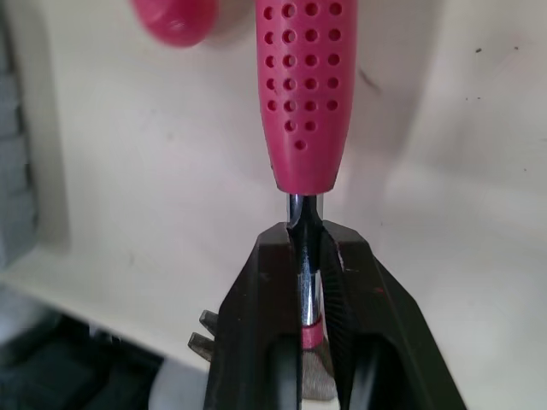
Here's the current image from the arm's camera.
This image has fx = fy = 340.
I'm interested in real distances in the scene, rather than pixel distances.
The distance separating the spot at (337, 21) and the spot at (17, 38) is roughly 4.9 in.
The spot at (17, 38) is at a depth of 4.8 in.
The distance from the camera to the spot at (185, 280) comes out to 5.3 in.
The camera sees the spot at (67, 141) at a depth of 5.2 in.
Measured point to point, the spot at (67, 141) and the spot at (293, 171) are 4.0 in apart.
